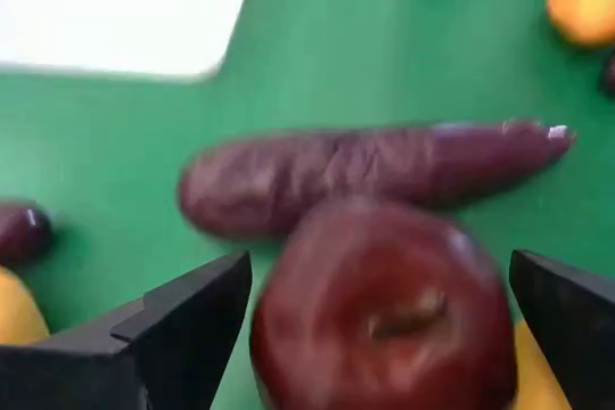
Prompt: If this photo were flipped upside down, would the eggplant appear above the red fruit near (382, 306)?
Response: No.

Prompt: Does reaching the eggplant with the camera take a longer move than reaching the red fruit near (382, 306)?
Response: Yes.

